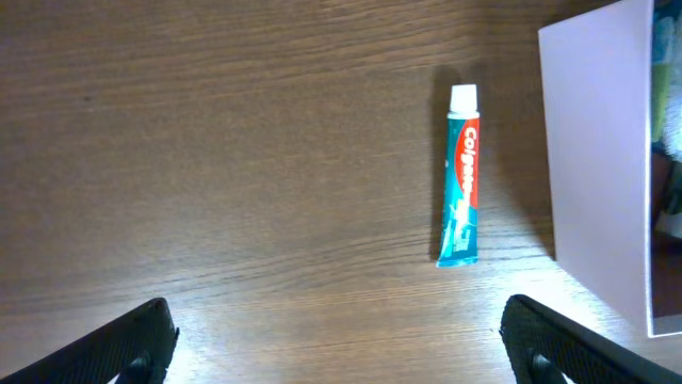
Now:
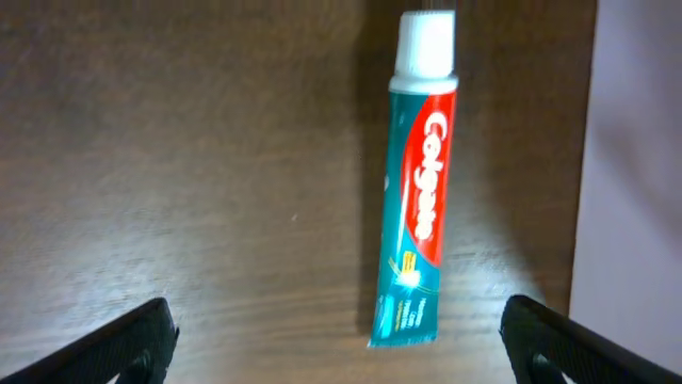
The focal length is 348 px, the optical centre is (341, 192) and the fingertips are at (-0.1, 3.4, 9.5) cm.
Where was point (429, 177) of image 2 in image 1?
[469, 157]
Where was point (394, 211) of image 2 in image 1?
[451, 178]
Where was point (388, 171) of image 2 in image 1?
[447, 157]
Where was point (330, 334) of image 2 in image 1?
[414, 261]
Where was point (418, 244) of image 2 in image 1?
[464, 194]
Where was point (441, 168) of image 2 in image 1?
[474, 153]
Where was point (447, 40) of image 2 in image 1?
[473, 96]
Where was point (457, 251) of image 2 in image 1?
[485, 205]
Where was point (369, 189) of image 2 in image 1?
[437, 170]
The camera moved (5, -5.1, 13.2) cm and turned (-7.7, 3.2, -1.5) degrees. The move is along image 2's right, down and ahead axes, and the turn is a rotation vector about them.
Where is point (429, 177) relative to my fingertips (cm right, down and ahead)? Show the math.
Match in image 1: (469, 157)
Lens distortion: small
Corrected for the turn = (469, 157) rotated by (7.7, -3.2, 1.5) degrees = (451, 113)
Disparity in y = 113 - 177 = -64 px
Pixels from centre = 113 - 192 = -79 px
Depth = (focal length * move down - pixels from centre * move ahead) / disparity = (348 * (-5.1) - (-79) * 13.2) / (-64) = (-1774.8 - (-1042.8)) / (-64) = -732 / (-64) = 11.4 cm
Right of the camera = (x - centre x) * depth / focal length = (429 - 341) * 11.4 / 348 = 2.9 cm
Down from the camera = (y - centre y) * depth / focal length = (177 - 192) * 11.4 / 348 = -0.5 cm
Offset = (right, down, depth) - fingertips = (2.9, -0.5, 11.4) - (-0.1, 3.4, 9.5) = (3.0, -3.9, 1.9) cm
If I closed now, would that point be between the fingertips? no
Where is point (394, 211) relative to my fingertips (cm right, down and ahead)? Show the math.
Match in image 1: (451, 178)
Lens distortion: small
Corrected for the turn = (451, 178) rotated by (7.7, -3.2, 1.5) degrees = (432, 134)
Disparity in y = 134 - 211 = -77 px
Pixels from centre = 134 - 192 = -58 px
Depth = (focal length * move down - pixels from centre * move ahead) / disparity = (348 * (-5.1) - (-58) * 13.2) / (-77) = (-1774.8 - (-765.6)) / (-77) = -1009.2 / (-77) = 13.1 cm
Right of the camera = (x - centre x) * depth / focal length = (394 - 341) * 13.1 / 348 = 2.0 cm
Down from the camera = (y - centre y) * depth / focal length = (211 - 192) * 13.1 / 348 = 0.7 cm
Offset = (right, down, depth) - fingertips = (2.0, 0.7, 13.1) - (-0.1, 3.4, 9.5) = (2.1, -2.7, 3.6) cm
If I closed now, would that point be between the fingertips? no
